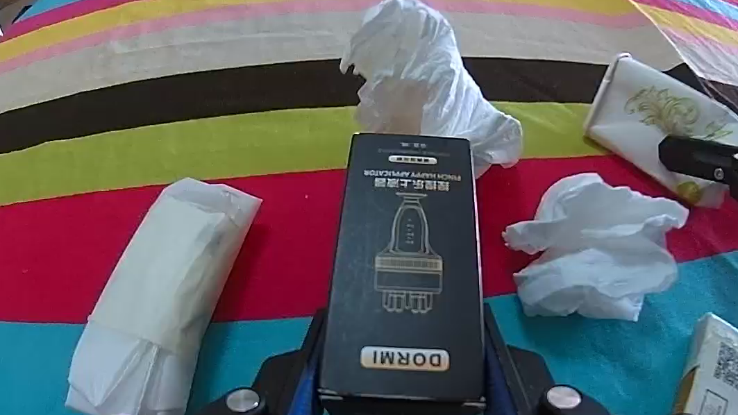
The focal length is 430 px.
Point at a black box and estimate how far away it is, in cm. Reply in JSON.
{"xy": [403, 326], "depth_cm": 9.9}
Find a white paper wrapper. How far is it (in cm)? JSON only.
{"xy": [133, 363], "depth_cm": 9.9}
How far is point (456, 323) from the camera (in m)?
0.100
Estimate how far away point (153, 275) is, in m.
0.119
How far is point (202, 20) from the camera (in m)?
0.257
